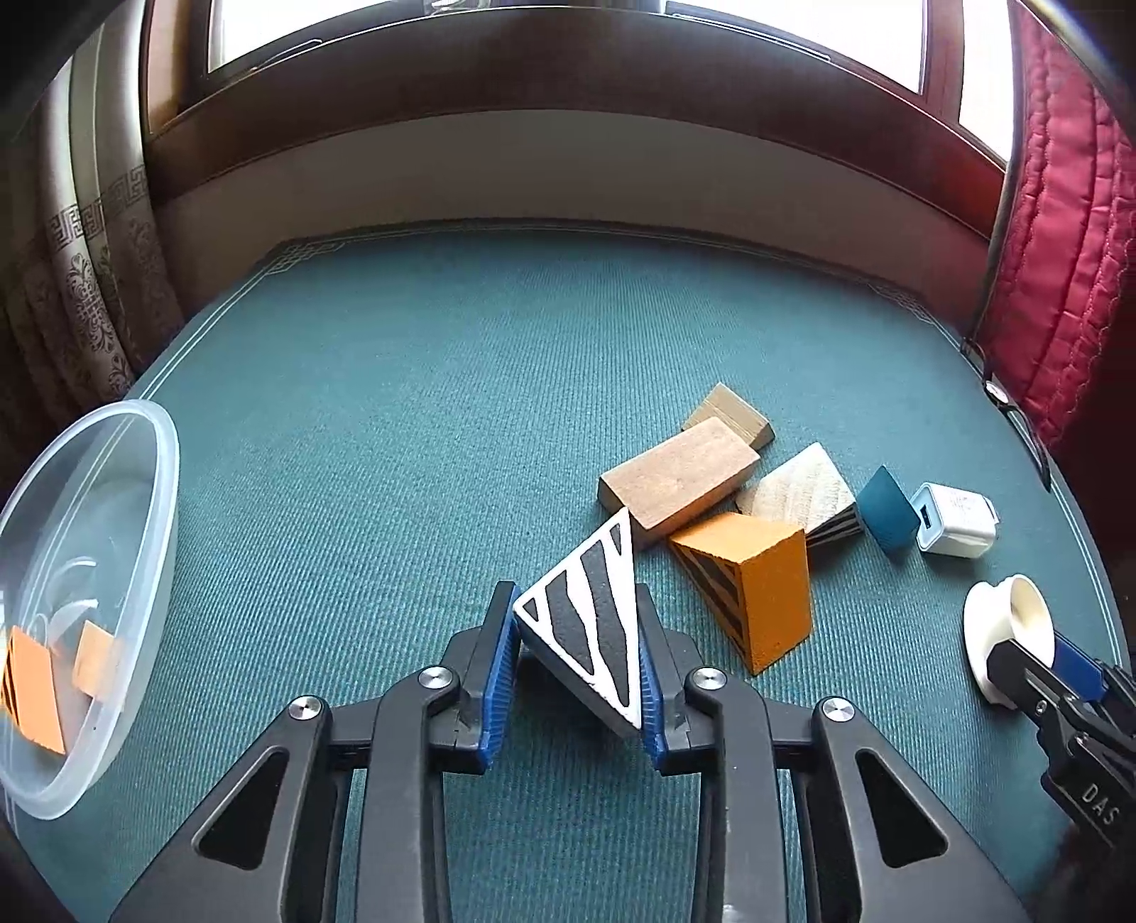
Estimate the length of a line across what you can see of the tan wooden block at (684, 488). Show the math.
Real size ≈ 3.0 cm
Edges: (659, 444), (699, 514)
Size in the image = √((699 - 659)² + (514 - 444)²) = 81 px
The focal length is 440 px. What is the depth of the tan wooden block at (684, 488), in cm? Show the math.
Depth = focal length · real size / size in the image = 440 · 3.0 / 81 = 16.3 cm
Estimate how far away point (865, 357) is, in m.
0.254
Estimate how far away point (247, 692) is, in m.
0.103
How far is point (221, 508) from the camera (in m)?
0.150
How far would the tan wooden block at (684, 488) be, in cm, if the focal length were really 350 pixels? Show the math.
Depth = focal length · real size / size in the image = 350 · 3.0 / 81 = 13.0 cm
